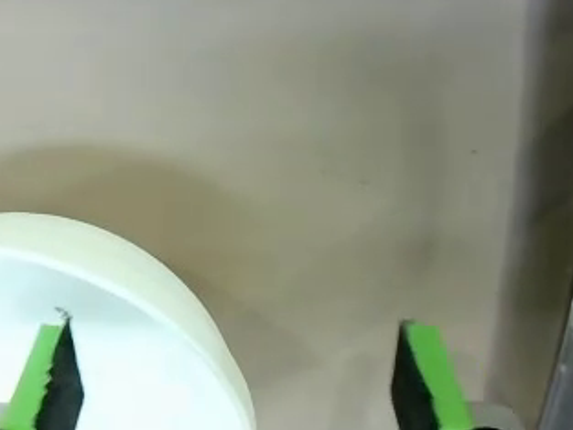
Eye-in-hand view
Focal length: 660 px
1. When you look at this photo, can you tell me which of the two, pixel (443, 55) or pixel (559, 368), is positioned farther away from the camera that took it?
Pixel (559, 368)
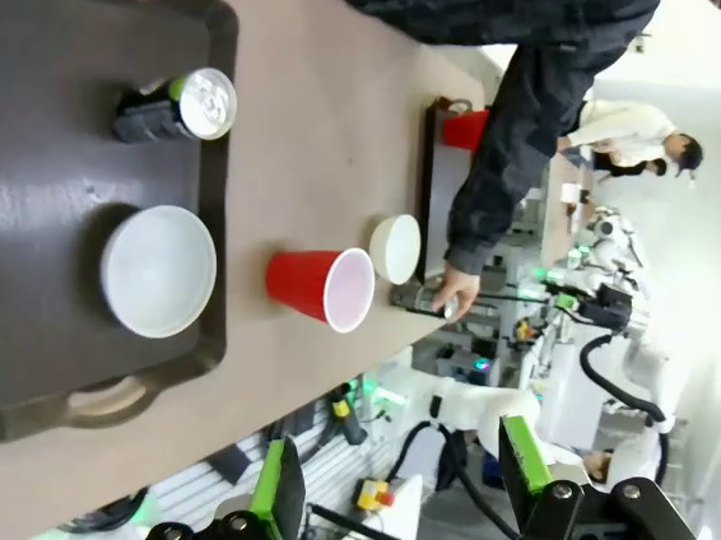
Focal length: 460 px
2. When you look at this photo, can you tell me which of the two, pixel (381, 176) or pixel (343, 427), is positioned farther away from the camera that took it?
Pixel (343, 427)
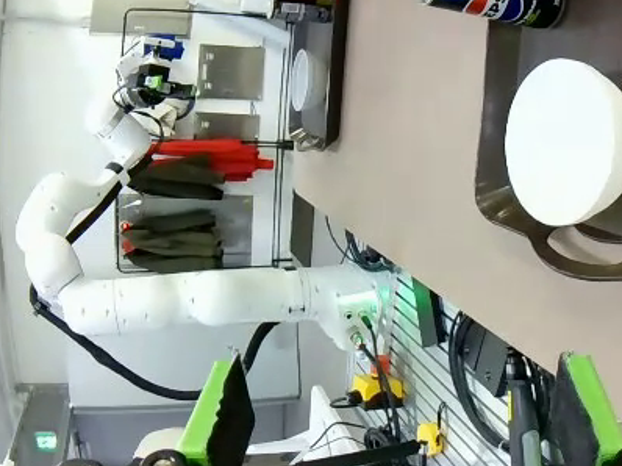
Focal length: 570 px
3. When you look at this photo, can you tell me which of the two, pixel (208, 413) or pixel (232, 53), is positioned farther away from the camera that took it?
Pixel (232, 53)
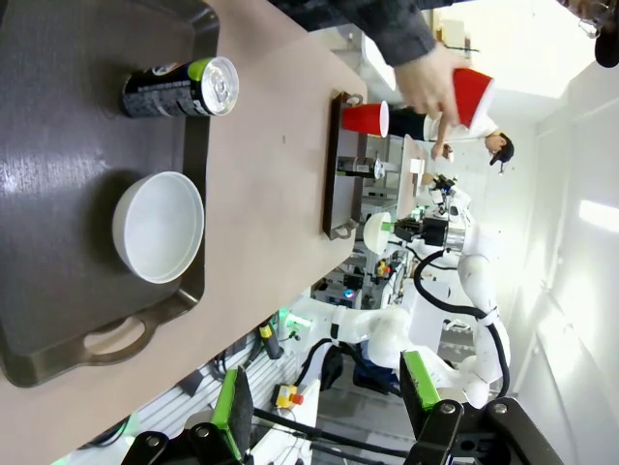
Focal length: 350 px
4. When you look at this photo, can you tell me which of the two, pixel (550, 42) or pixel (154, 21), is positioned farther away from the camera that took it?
Pixel (550, 42)
